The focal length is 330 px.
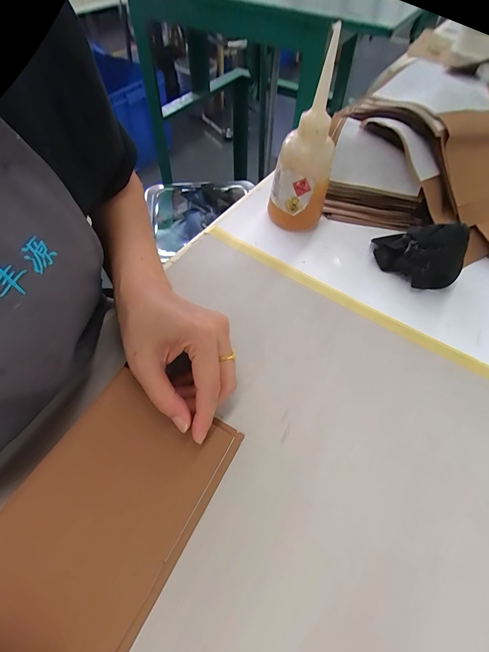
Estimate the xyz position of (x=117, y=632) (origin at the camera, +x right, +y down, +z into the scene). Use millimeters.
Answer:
(-76, 184, 195)

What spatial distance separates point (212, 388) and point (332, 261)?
0.23m

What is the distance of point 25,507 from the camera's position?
21.9 centimetres

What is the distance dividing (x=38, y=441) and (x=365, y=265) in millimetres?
358

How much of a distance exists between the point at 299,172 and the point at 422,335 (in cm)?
20.7

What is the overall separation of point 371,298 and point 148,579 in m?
0.33

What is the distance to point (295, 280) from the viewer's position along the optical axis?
1.147 ft

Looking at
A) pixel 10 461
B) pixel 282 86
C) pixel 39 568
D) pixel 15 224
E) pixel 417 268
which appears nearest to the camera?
pixel 15 224

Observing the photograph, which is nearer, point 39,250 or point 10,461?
point 39,250

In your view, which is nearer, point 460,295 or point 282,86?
point 460,295

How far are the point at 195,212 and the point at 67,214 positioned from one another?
63.6 cm

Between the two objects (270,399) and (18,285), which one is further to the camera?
(270,399)

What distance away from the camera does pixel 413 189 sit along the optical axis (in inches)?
15.02

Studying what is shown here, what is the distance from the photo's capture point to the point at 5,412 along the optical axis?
0.19 meters

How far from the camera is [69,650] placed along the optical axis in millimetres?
185

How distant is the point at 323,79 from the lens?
11.60 inches

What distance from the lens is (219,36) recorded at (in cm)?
192.6

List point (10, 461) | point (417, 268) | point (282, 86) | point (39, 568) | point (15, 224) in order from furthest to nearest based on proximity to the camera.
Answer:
point (282, 86) → point (417, 268) → point (10, 461) → point (39, 568) → point (15, 224)

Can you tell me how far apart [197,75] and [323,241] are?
2.673 ft

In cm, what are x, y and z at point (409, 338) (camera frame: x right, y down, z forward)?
(16.1, 1.2, 31.6)

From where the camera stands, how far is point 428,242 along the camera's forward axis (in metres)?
0.31

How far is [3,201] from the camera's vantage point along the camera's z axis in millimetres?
171

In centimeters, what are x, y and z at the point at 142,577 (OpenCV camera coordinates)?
(-6.7, 16.5, 21.3)
